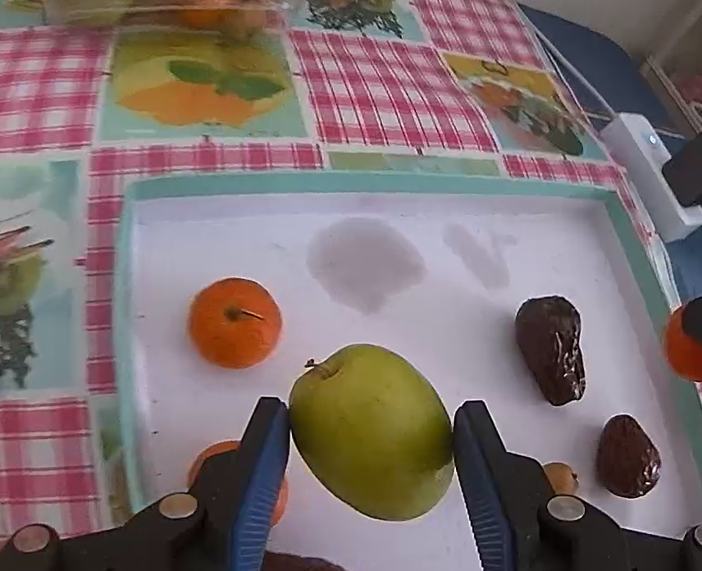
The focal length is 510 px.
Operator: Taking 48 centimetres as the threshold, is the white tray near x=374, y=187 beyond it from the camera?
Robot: no
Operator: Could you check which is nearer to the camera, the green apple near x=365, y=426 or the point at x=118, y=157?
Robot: the green apple near x=365, y=426
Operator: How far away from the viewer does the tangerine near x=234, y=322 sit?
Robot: roughly 18.5 centimetres
